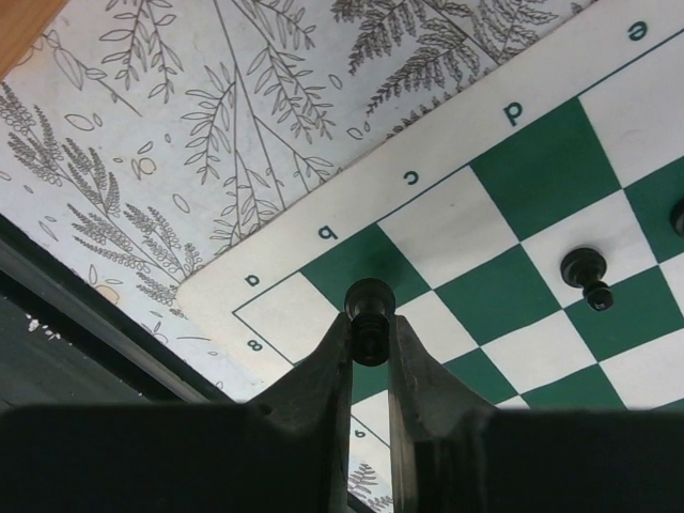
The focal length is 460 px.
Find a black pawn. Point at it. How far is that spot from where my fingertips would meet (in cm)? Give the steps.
Where the fingertips would meet: at (372, 318), depth ~ 14.9 cm
Black pawn: at (583, 267), depth ~ 16.3 cm
Forward = object depth - fingertip depth = 16.3 - 14.9 = 1.4 cm
Right of the fingertips ~ 7.4 cm
Down from the fingertips ~ -1.6 cm
Distance = sqrt(forward**2 + right**2 + down**2) = sqrt(1.4**2 + 7.4**2 + (-1.6)**2) = 7.7 cm
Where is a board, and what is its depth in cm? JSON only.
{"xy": [646, 111], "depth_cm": 13.8}
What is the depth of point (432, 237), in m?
0.166
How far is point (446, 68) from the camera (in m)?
0.135
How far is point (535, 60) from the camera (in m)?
0.131
